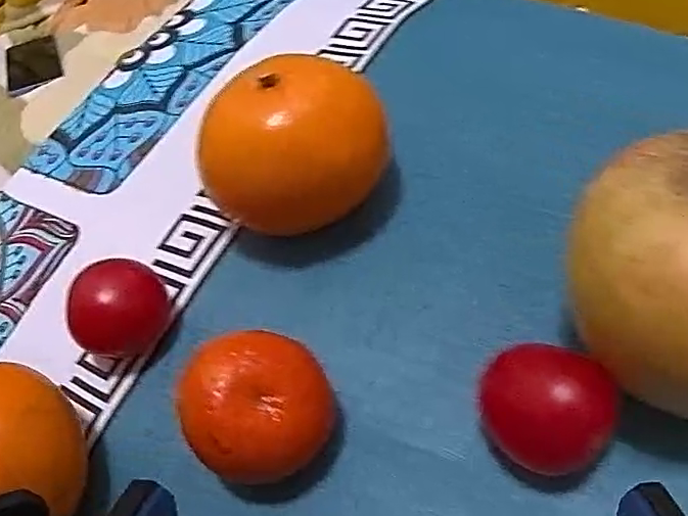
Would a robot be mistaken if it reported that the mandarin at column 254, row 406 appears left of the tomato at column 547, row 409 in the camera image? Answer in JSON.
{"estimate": "no"}

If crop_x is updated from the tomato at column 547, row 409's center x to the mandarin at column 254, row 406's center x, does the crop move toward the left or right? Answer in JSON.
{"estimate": "left"}

